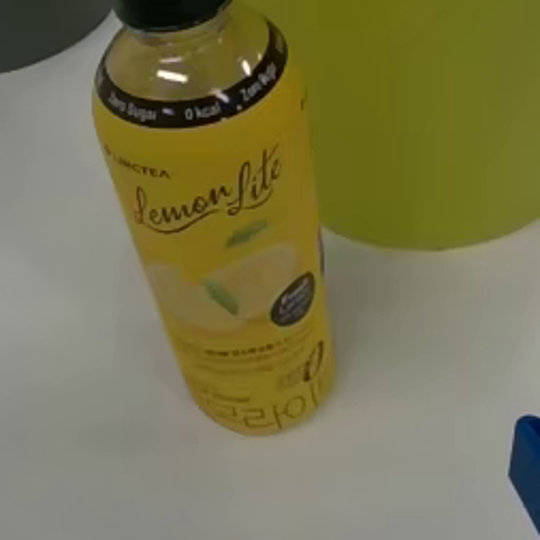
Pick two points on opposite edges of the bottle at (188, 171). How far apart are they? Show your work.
True span ≈ 5.8 cm
Opposite edges: (118, 193), (308, 135)
Span in pixels = √((308 − 118)² + (193 − 135)²) = 199 px
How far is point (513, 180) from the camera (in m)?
0.35
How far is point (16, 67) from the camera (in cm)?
54.0
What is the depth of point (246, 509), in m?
0.32
